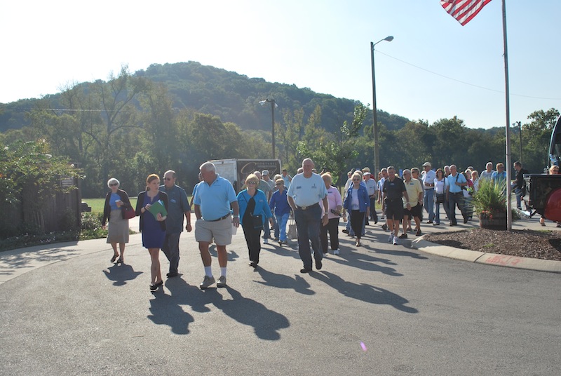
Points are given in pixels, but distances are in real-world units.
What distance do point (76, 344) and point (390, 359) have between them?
3175mm

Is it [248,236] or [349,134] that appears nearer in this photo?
[248,236]

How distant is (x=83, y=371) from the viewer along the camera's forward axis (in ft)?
14.4

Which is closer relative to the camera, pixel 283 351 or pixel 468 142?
pixel 283 351

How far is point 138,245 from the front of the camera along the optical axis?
14039 mm

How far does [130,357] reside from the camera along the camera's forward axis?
471cm

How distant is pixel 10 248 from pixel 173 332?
376 inches

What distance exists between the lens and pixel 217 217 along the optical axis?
784 centimetres

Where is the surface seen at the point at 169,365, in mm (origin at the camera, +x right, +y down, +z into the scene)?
(-991, 1584, 4465)

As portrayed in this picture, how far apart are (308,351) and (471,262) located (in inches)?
220

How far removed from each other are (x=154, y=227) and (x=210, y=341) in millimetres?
2984

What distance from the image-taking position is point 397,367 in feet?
13.9

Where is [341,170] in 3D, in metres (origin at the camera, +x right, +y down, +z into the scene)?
(4.46, -1.31, 36.81)

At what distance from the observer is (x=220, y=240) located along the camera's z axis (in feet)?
25.8

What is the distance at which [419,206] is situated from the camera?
43.8 ft

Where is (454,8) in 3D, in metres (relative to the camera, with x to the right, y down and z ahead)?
(3.83, -3.94, 11.02)

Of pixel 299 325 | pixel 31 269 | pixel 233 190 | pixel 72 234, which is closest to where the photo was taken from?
pixel 299 325

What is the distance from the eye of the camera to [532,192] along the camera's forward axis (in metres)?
9.59

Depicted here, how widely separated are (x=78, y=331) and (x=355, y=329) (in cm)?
308

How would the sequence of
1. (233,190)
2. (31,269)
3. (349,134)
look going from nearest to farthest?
(233,190)
(31,269)
(349,134)

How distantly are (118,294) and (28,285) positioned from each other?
1982mm

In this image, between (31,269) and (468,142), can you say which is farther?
(468,142)

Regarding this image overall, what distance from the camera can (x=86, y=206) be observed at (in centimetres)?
2314
